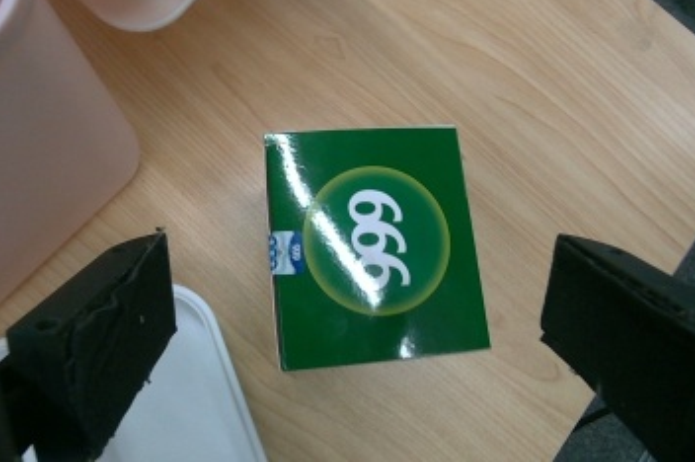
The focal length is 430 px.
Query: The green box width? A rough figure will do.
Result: For the green box, the width is 7 centimetres.
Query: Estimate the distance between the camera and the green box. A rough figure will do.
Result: Along the camera's viewing axis, the green box is 15 centimetres out.
